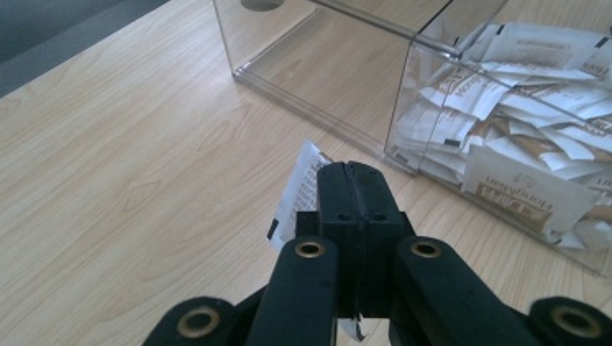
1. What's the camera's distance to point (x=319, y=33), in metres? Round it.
0.22
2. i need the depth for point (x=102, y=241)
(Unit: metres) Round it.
0.24
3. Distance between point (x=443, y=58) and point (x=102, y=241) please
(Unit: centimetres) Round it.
24
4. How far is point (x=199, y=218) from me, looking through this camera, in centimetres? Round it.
25
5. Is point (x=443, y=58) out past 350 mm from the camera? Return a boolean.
false
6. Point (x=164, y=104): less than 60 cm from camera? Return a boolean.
true
